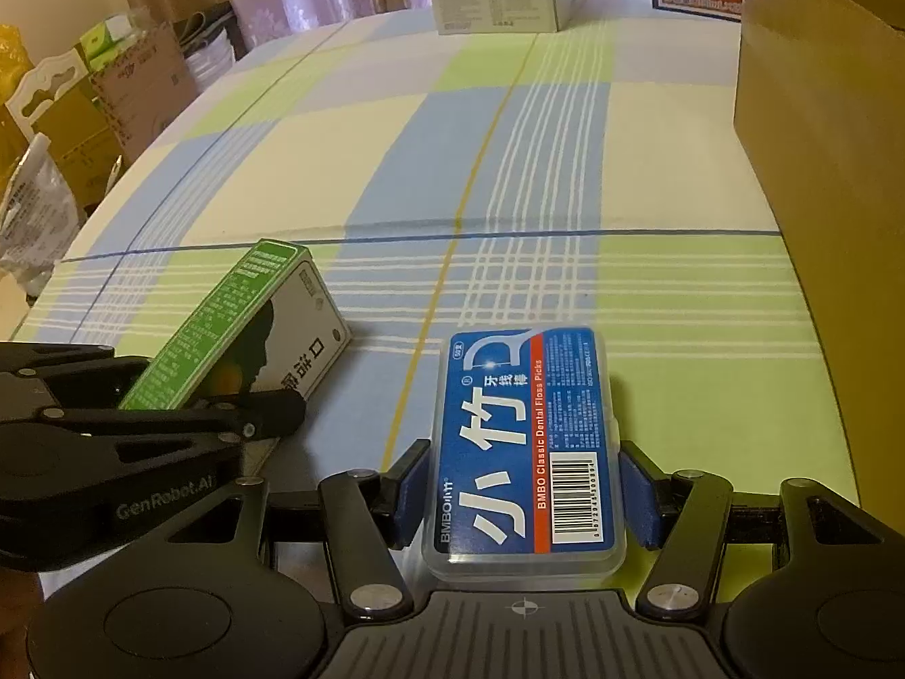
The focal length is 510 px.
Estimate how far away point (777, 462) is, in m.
0.164
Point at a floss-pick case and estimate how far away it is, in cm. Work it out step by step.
Pixel: (525, 450)
Opposite edges: (433, 461), (617, 456)
Size in the image = √((617 − 433)² + (461 − 456)²) = 184 px
Real size ≈ 4.7 cm
Distance = focal length × real size / size in the image = 510 × 4.7 / 184 = 13.0 cm
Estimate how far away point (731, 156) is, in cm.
27.9
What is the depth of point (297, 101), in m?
0.419
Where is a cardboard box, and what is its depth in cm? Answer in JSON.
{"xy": [896, 267], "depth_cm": 12.1}
